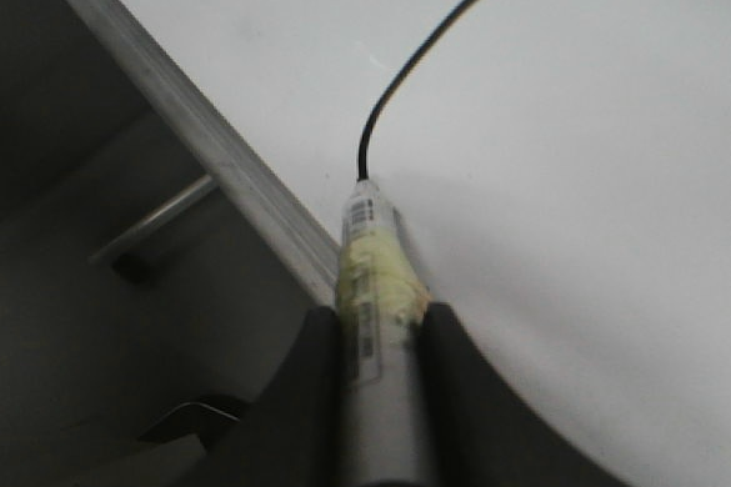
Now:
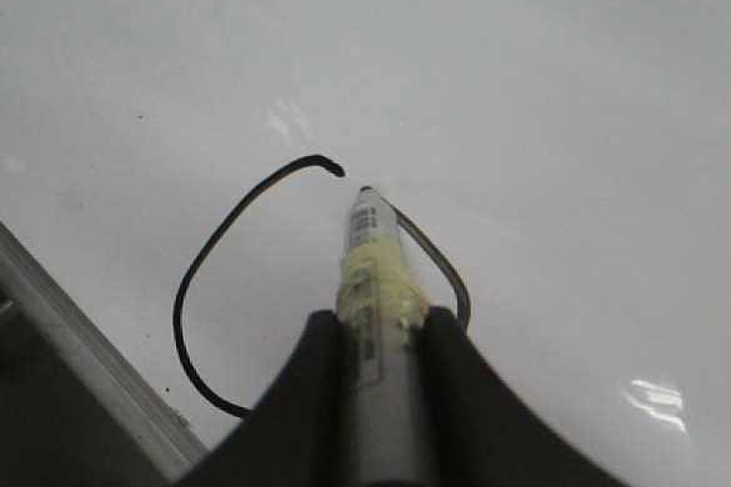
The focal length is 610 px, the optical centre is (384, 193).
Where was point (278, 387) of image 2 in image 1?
on the gripper
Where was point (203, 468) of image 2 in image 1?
on the gripper
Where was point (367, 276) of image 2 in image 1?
moved
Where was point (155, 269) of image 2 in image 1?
[339, 96]
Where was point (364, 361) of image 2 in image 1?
on the gripper
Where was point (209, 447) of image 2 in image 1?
[393, 305]
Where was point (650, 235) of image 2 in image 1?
out of view
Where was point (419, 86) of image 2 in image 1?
out of view
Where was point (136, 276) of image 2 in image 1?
[317, 106]
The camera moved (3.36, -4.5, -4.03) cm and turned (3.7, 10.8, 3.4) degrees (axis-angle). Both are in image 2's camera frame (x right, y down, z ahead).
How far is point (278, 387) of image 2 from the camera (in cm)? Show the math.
In image 1: it moves with the camera, so can't triangulate
Depth ≈ 8.7 cm
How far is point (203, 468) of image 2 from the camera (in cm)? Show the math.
In image 1: it moves with the camera, so can't triangulate
Depth ≈ 6.9 cm
